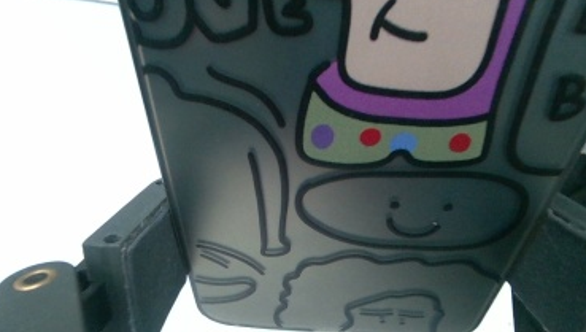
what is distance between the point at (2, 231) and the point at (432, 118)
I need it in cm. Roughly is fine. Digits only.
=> 21
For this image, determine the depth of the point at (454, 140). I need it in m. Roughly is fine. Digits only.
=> 0.06
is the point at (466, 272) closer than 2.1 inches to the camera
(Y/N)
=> N
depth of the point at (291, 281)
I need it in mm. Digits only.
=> 80
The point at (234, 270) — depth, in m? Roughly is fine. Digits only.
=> 0.08
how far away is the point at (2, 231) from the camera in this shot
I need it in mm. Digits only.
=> 172
